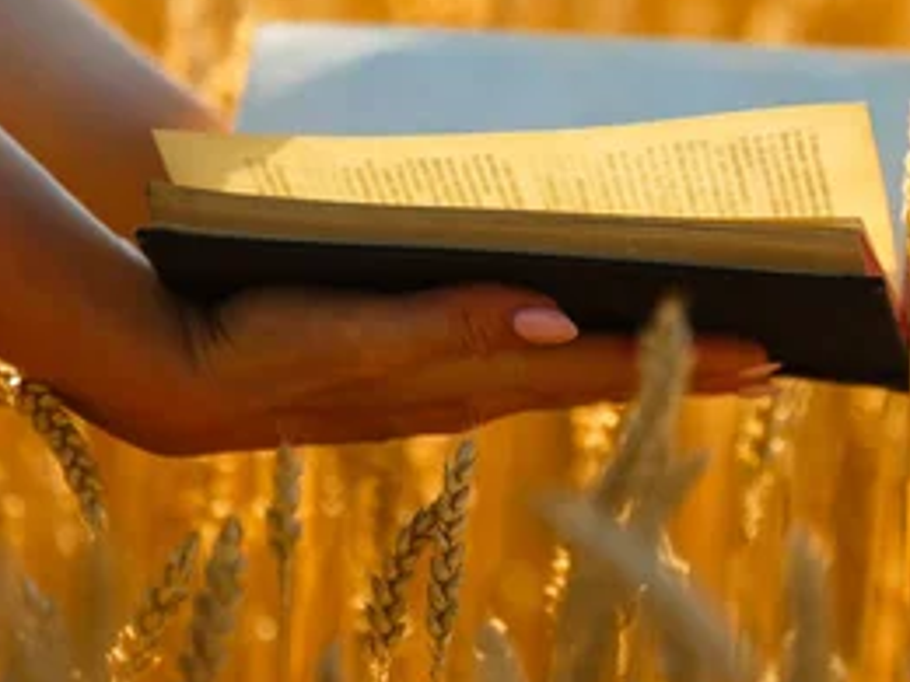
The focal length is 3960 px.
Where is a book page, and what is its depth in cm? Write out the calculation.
Location: (579, 169)
Edge pixels: (166, 162), (880, 176)
Span in pixels = √((880 − 166)² + (176 − 162)²) = 714 px
True span ≈ 19.2 cm
Distance from the camera = focal length × true span ÷ span in pixels = 3960 × 19.2 ÷ 714 = 106.5 cm
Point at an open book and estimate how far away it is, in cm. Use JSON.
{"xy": [582, 180], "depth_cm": 106.6}
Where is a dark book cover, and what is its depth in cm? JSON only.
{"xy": [593, 288], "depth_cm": 102.3}
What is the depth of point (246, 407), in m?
1.04
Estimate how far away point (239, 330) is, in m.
1.03
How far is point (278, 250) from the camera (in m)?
1.02
